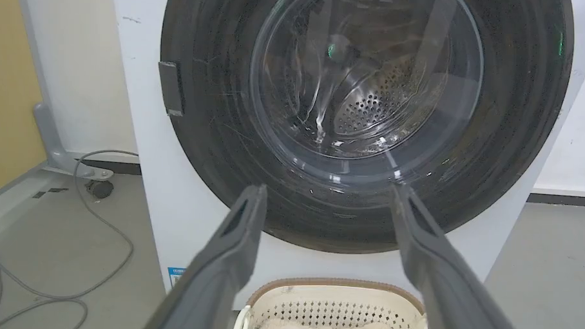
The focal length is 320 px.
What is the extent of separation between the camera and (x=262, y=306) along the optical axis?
1.728 ft

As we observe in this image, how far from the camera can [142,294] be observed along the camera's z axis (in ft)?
2.316

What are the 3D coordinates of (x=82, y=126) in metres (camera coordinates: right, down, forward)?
(-0.647, -0.117, 1.059)

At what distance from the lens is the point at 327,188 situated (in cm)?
50.1

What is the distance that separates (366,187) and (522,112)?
24.6cm

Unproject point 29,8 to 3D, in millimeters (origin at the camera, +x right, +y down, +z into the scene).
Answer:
(-694, -416, 907)

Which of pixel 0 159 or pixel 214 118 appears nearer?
pixel 214 118

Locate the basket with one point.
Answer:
[337,290]

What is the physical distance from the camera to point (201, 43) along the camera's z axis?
378 millimetres

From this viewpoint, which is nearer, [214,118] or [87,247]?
[214,118]

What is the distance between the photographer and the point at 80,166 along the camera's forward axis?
3.454 ft

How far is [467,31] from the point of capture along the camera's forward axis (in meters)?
0.386

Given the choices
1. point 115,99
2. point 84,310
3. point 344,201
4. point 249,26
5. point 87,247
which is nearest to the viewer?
point 249,26

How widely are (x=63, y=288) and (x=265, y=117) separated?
0.610 metres

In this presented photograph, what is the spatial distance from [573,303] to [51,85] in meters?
1.561

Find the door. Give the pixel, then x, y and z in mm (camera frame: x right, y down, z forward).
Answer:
(369, 68), at (116, -144, 467)

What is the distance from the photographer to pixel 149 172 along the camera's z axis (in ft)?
1.616

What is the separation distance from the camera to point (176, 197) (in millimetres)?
511

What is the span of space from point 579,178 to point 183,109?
53.58 inches
